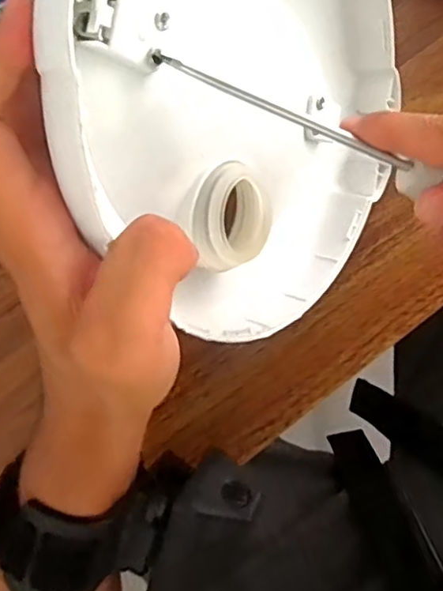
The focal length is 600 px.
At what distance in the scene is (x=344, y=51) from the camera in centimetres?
30.6

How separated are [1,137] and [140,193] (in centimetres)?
6.0

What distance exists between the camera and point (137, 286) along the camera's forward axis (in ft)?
0.57

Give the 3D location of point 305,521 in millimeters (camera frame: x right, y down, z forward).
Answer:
(64, 162, 481)

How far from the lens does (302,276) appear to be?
29.6cm

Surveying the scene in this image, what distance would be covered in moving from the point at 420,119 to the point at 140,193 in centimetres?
10.3

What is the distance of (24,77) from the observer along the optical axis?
0.544ft

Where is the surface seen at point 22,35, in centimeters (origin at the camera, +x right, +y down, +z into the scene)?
(-5.5, -7.2, 16.0)

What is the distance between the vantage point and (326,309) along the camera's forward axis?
32.6 cm

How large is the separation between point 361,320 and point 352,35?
152 mm

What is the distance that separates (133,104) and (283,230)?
12.1 centimetres

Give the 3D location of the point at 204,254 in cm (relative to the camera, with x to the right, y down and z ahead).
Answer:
(-0.6, -1.7, 23.9)

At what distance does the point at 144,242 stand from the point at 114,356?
0.106ft

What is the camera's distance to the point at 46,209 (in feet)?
0.59

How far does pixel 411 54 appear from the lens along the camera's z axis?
33.7cm

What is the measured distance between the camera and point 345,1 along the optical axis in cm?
29.0

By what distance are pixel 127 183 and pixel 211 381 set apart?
14.6cm

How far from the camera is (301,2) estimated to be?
279 mm
